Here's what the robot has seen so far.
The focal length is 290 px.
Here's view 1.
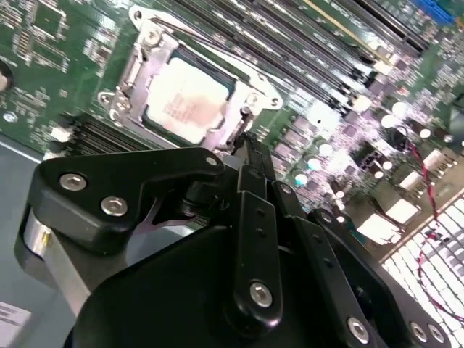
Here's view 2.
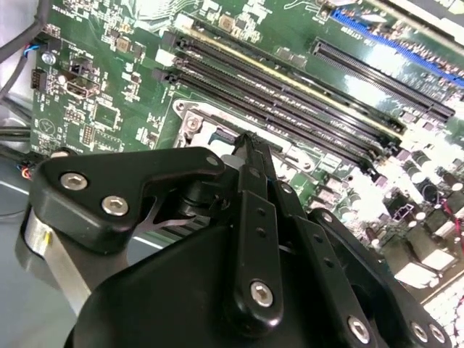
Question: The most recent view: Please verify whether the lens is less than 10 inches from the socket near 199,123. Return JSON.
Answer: {"estimate": true}

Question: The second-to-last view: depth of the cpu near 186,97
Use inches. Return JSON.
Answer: {"estimate_in": 7.0}

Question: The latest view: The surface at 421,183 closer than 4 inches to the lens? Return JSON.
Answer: {"estimate": false}

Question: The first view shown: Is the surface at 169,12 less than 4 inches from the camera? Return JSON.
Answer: {"estimate": false}

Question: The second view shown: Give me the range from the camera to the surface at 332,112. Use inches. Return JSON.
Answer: {"estimate_in": 7.0}

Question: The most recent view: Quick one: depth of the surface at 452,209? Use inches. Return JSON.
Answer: {"estimate_in": 7.7}

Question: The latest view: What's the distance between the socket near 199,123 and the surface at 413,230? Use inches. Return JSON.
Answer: {"estimate_in": 6.9}

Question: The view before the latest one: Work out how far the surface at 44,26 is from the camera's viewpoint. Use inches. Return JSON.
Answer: {"estimate_in": 6.7}

